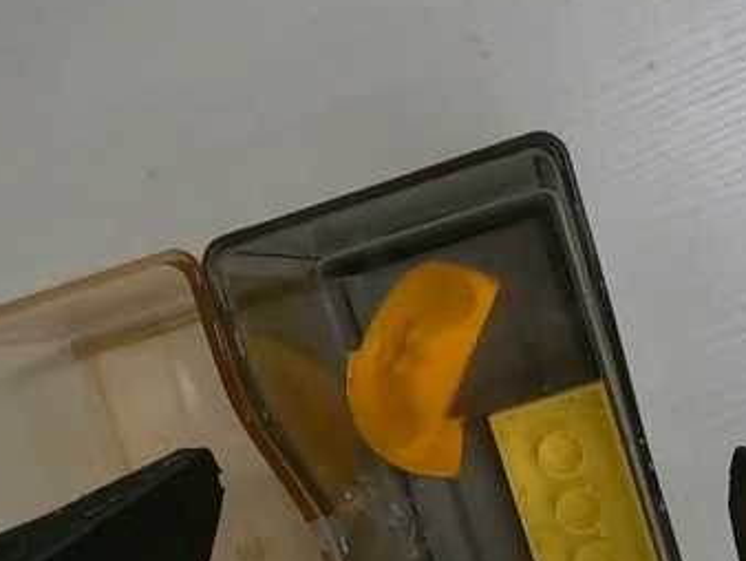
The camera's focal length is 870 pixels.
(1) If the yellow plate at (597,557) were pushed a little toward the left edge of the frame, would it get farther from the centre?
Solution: No
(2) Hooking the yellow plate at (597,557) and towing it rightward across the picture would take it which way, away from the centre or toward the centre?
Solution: Away from the centre
